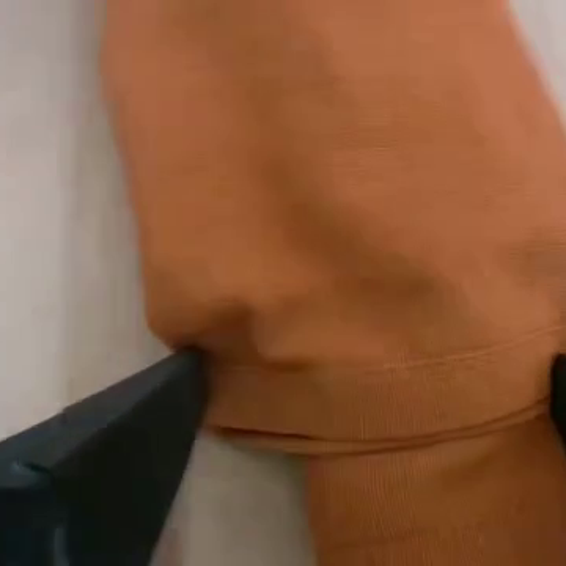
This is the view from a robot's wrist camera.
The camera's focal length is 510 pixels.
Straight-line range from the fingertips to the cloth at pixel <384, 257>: 25 millimeters.
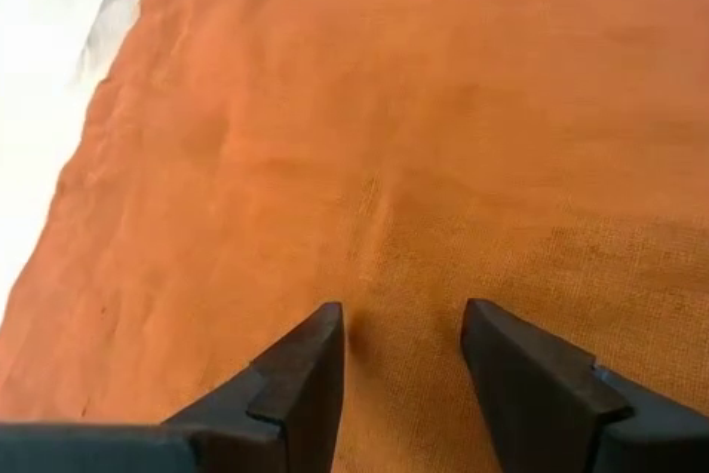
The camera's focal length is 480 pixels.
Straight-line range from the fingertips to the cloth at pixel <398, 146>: 48 millimeters.
